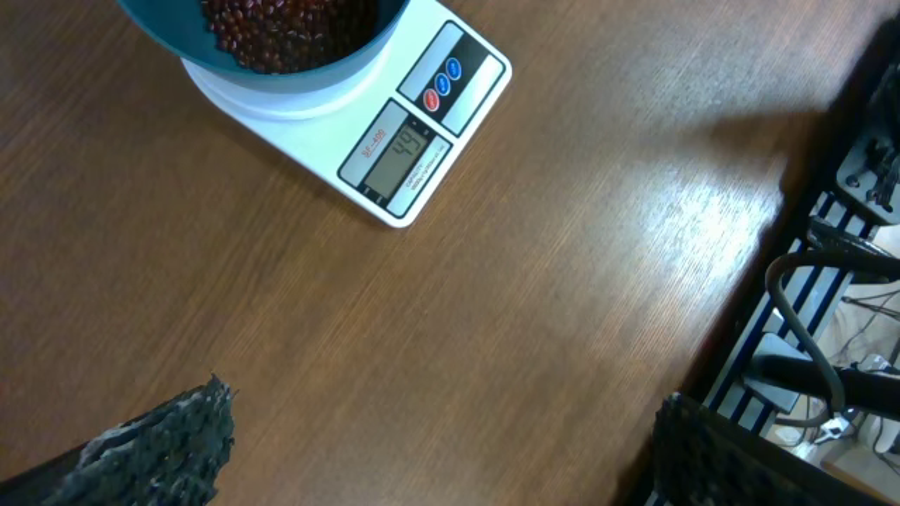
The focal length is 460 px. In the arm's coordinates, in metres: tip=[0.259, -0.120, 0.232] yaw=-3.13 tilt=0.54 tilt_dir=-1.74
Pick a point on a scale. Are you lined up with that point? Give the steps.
Scale: at (408, 142)
Spot straight below the gripper: (414, 323)
Offset right in the image ≈ -0.008 m
Offset up in the image ≈ 0.128 m
Image right, in the arm's axes = (cos(yaw), sin(yaw)) = (cos(-3.13), sin(-3.13)) = (-1.000, -0.012)
Image up, in the arm's axes = (-sin(yaw), cos(yaw)) = (0.012, -1.000)
Move = offset right × image right + offset up × image up = -0.008 × (-1.000, -0.012) + 0.128 × (0.012, -1.000) = (0.010, -0.128) m
Target = tip + move = (0.259, -0.120) + (0.010, -0.128) = (0.269, -0.248) m
Length of the move = √(0.010² + (-0.128)²) = 0.128 m
Lined up (within 0.02 m)? 0.128 ≥ 0.02, so no
